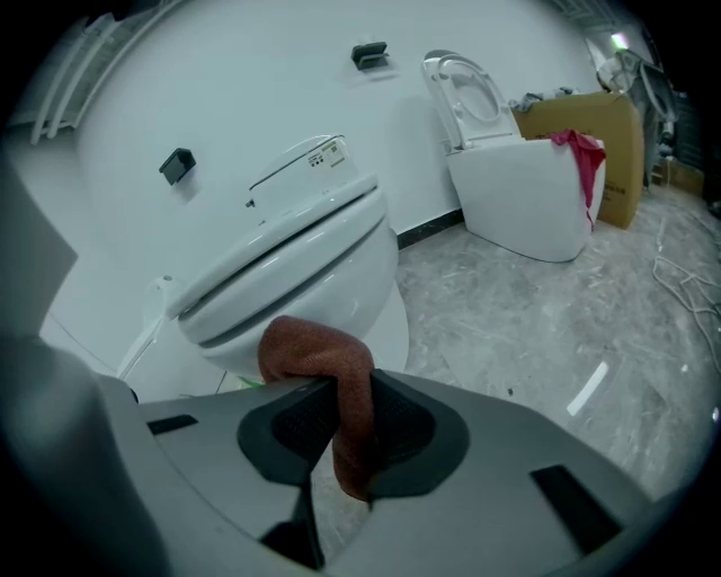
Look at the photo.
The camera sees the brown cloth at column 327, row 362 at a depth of 9.2 centimeters.
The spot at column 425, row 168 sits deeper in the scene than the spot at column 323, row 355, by 69.4 centimeters.
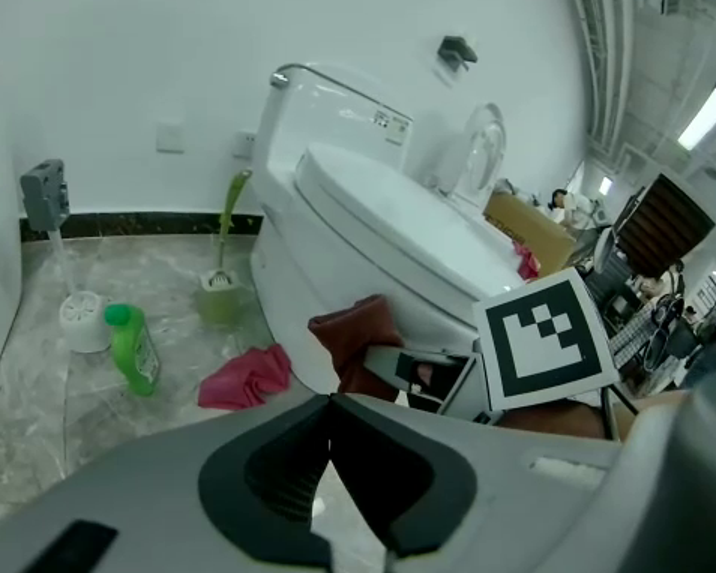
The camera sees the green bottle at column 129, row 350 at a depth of 24.3 centimeters.
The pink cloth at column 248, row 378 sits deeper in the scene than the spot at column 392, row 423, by 35.6 centimeters.
